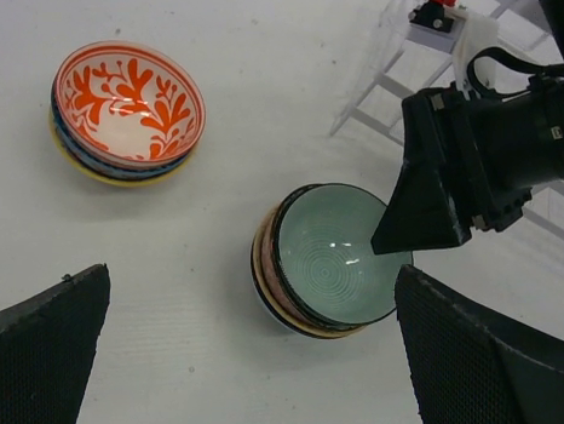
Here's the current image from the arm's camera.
Tell me if the green bowl at (331, 270) is further right than the fingers. Yes or no? Answer: Yes.
In the approach direction, what's the distance between the fingertips and the red-orange floral bowl at (132, 107) (mm)? Just the number. Answer: 270
How far in front of the end effector tip, along its axis, is the blue bowl at (91, 161) (mm)? Just the number. Answer: 187
left or right of the gripper, the blue bowl at (91, 161)? Answer: left
Question for the scene: gripper goes 300 mm ahead in its facing direction — is the green bowl at (331, 270) still beyond it? Yes or no? Answer: No.
